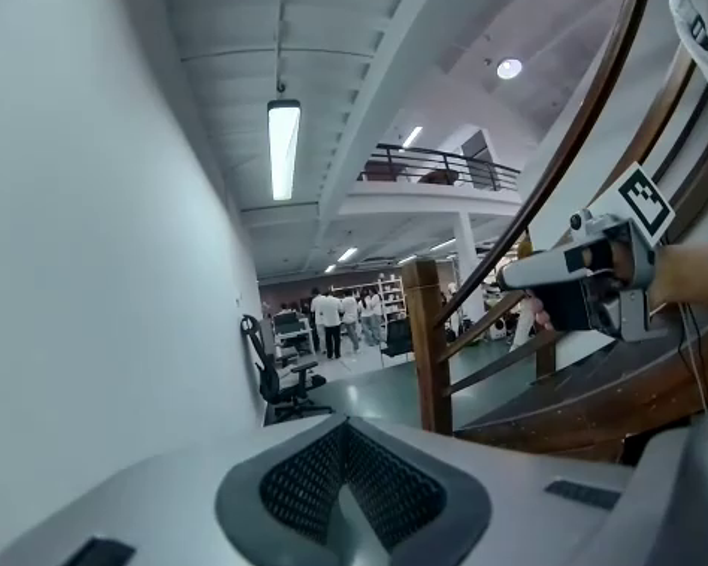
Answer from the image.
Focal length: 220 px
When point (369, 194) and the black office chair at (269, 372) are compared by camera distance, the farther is point (369, 194).
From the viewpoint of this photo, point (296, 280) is 5.51 m away.
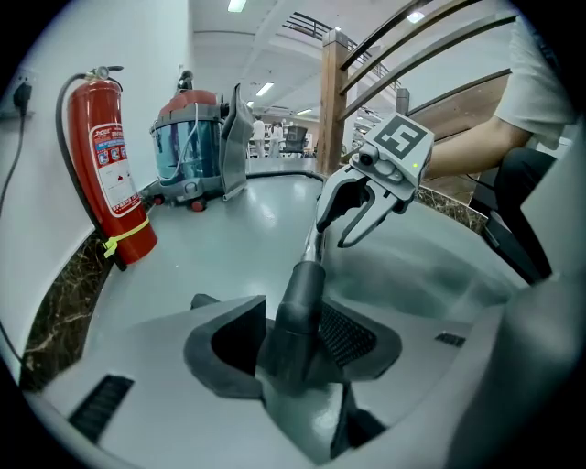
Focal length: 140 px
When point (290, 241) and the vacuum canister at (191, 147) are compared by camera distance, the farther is the vacuum canister at (191, 147).
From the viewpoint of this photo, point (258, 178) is 0.91 m away.
